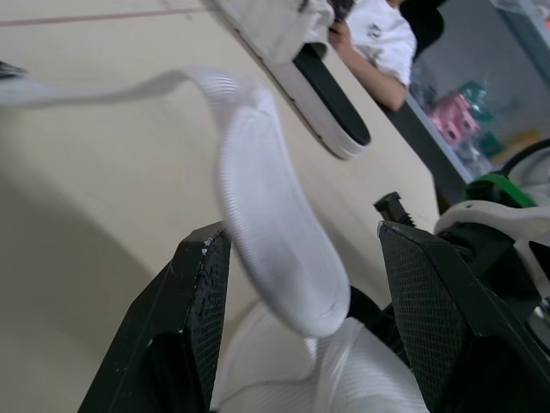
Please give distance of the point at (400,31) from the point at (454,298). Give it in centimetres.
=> 125.7
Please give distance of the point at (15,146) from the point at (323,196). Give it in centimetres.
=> 20.8
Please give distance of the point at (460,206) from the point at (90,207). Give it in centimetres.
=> 19.9
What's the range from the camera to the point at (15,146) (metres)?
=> 0.121
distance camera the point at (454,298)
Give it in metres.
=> 0.062
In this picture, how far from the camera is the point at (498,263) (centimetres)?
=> 16.8
